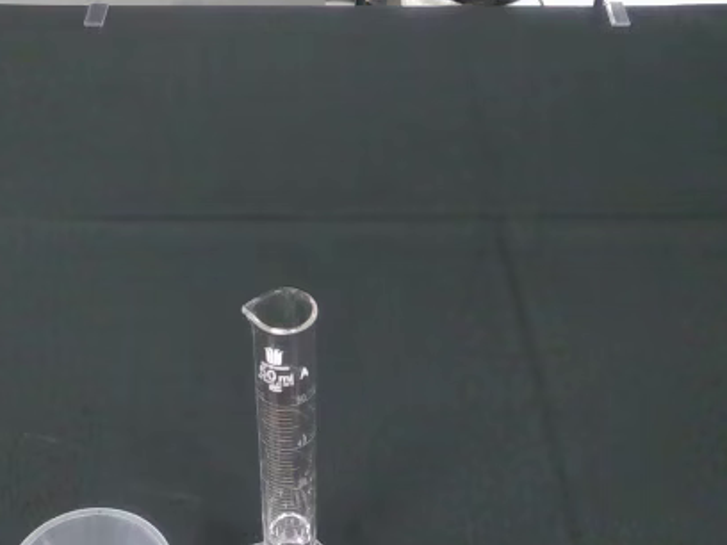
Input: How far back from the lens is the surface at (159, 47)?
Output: 977 mm
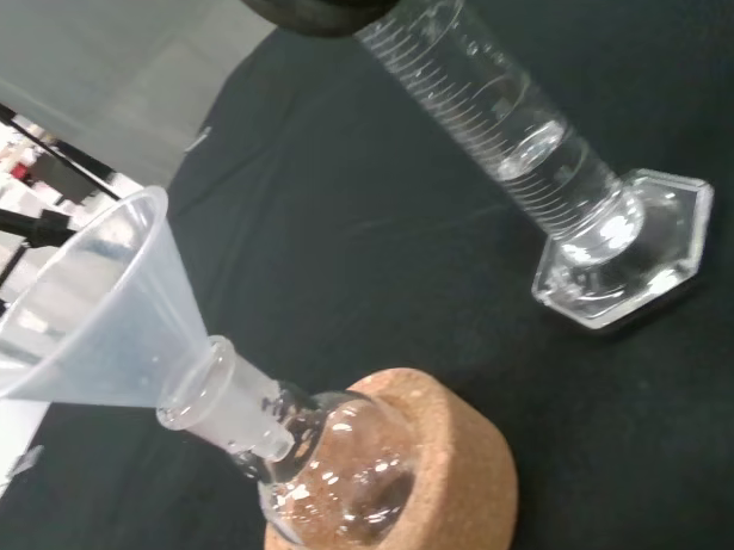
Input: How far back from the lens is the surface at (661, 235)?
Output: 218 mm
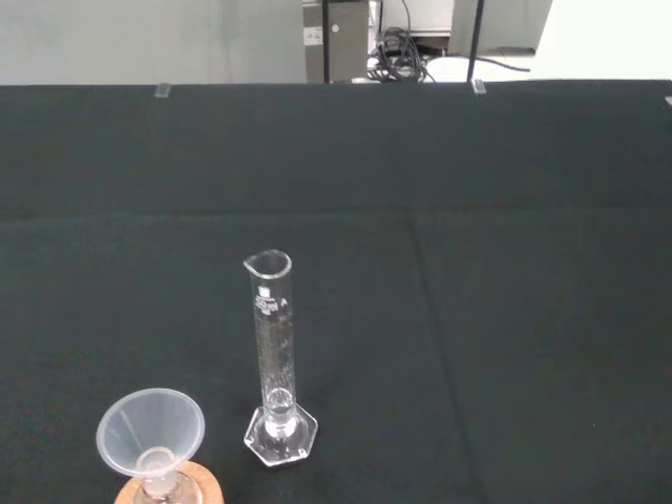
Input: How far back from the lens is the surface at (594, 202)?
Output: 802 mm
